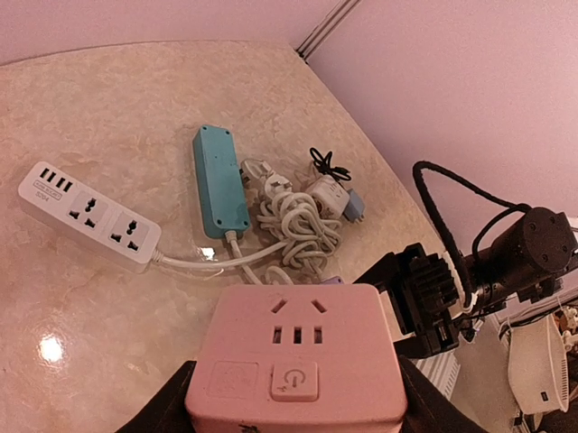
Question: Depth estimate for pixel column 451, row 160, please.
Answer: 29.4 inches

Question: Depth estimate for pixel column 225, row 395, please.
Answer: 2.9 inches

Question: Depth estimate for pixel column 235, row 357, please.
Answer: 3.4 inches

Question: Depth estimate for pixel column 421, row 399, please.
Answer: 2.6 inches

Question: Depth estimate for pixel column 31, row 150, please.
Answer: 10.9 inches

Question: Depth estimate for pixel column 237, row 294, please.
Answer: 4.2 inches

